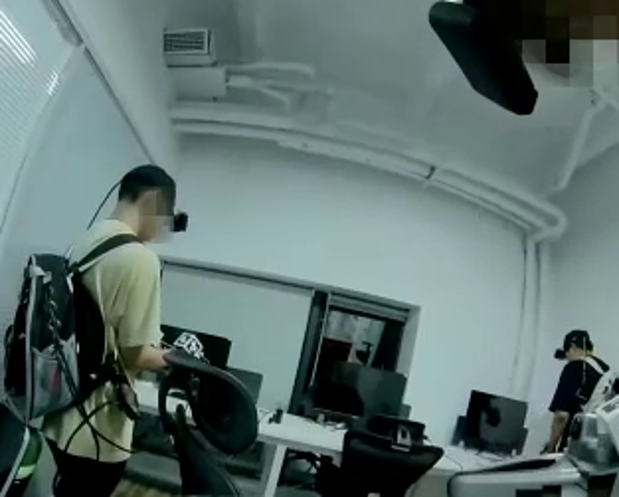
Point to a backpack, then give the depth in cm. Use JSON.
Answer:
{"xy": [50, 337], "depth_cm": 52.3}

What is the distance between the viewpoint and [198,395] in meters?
0.482

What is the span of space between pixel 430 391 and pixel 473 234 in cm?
143.6

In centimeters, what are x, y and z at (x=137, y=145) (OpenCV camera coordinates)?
(-107.9, -75.7, 183.9)

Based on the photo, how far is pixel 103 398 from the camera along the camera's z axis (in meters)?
0.597

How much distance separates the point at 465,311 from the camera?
254.9 cm

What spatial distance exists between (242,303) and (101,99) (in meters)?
1.704

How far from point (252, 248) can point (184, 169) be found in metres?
0.952

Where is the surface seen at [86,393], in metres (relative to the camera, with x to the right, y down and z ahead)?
(-0.583, 0.354, 0.572)

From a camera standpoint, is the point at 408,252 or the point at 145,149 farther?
the point at 408,252

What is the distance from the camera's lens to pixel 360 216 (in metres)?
2.639

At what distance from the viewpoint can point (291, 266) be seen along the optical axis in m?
2.418

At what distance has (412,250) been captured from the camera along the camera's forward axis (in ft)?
8.627

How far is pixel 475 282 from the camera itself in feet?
8.719

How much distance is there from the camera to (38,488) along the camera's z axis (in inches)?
29.69

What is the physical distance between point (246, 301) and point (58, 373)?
1.855 metres

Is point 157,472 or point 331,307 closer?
point 157,472
